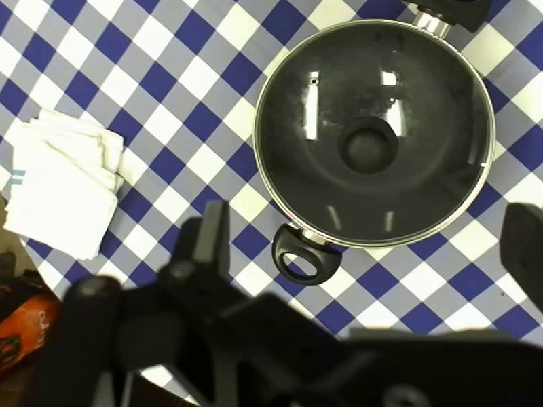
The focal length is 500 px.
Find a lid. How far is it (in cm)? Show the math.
Position in the image: (373, 123)
Endpoints: (254, 132), (493, 132)
Span in pixels = 493 - 254 = 239 px
Physical span: about 24.9 cm
Distance = focal length * physical span / span in pixels = 500 * 24.9 / 239 = 52.1 cm
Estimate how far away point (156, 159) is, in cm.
72.6
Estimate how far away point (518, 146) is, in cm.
59.3
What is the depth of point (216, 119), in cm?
68.4
